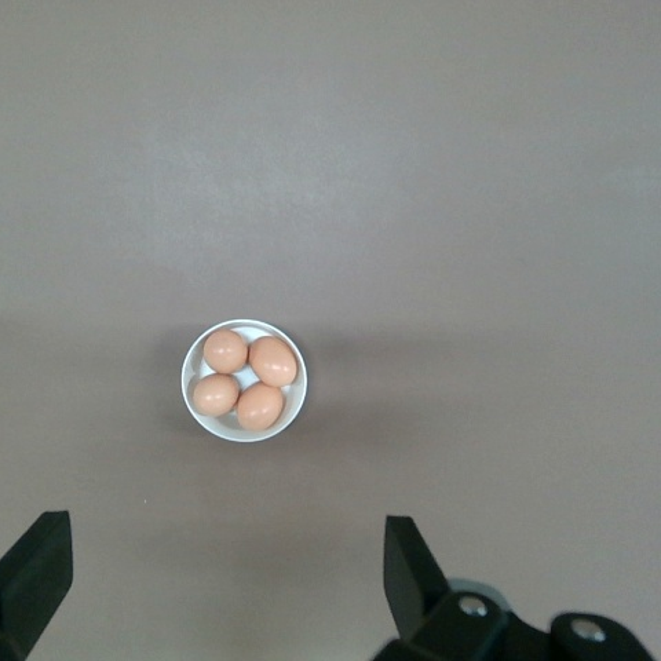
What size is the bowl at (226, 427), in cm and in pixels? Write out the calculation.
Physical span: about 11.9 cm
Opposite edges: (182, 380), (306, 380)
Span in the image = 306 - 182 = 124 px
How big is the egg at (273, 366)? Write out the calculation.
Physical span: about 4.7 cm
Opposite edges: (273, 336), (273, 386)
Span in the image = 386 - 336 = 50 px
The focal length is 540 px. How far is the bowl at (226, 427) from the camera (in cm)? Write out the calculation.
Distance = focal length * physical span / span in the image = 540 * 11.9 / 124 = 51.8 cm
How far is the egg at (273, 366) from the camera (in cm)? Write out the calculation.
Distance = focal length * physical span / span in the image = 540 * 4.7 / 50 = 50.8 cm
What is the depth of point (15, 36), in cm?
50.5
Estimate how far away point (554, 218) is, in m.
0.525
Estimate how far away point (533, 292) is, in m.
0.536
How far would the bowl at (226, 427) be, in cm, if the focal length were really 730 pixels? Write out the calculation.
Distance = focal length * physical span / span in the image = 730 * 11.9 / 124 = 70.1 cm
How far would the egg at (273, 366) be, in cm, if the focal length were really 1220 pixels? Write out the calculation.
Distance = focal length * physical span / span in the image = 1220 * 4.7 / 50 = 114.7 cm
